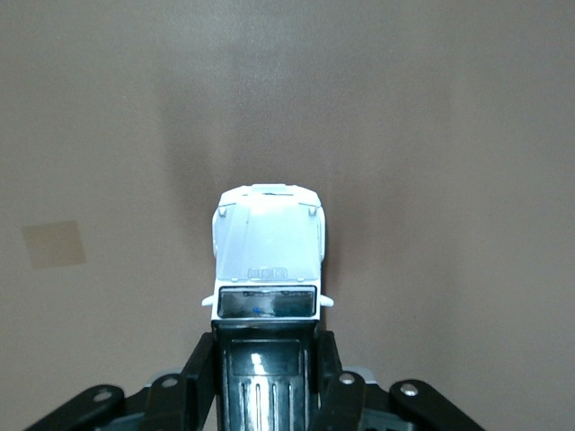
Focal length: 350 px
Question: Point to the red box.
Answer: This image doesn't seem to have a red box in it.

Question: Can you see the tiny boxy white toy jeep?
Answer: Yes.

